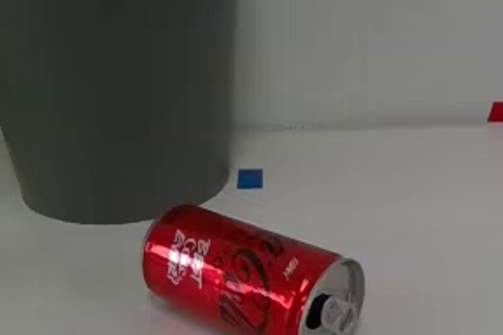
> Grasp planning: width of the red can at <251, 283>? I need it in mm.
51 millimetres
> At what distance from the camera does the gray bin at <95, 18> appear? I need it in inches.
15.4 inches
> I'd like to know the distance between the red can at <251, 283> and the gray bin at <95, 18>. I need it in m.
0.188 metres
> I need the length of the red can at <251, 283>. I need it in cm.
11.5 centimetres
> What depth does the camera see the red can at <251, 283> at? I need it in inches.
12.3 inches
